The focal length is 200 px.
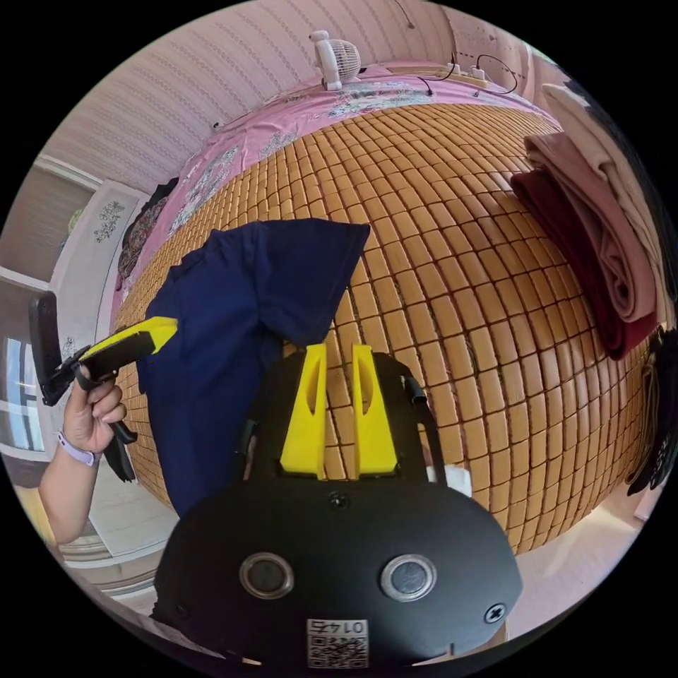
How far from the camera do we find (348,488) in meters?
0.047

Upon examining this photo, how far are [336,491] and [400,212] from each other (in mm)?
257

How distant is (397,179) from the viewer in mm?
202

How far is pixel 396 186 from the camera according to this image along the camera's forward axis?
20.1 cm

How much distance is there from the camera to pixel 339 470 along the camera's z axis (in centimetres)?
17.9

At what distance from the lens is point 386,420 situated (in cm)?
7.1

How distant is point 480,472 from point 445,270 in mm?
198

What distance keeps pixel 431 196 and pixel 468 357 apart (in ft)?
0.628

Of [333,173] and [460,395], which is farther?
[333,173]

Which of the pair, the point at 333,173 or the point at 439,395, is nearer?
the point at 439,395

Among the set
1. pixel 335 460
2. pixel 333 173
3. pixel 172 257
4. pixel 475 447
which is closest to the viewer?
pixel 475 447

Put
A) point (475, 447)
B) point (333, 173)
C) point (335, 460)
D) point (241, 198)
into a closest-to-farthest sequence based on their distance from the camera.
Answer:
point (475, 447), point (335, 460), point (333, 173), point (241, 198)

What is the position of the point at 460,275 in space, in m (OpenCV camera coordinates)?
(0.117, -0.068, 0.165)

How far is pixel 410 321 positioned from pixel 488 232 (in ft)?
0.459

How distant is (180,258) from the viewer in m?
0.364

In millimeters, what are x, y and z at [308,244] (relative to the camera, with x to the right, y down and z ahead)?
(-38, -121, 220)

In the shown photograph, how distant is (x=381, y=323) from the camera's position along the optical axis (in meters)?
0.185

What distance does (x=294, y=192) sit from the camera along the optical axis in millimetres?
254

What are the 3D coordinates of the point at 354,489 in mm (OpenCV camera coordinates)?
(4, 40, 46)

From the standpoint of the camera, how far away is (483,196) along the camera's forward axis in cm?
16.1

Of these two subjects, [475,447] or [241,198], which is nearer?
[475,447]

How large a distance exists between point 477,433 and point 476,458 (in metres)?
0.026

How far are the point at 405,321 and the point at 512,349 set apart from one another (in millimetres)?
107
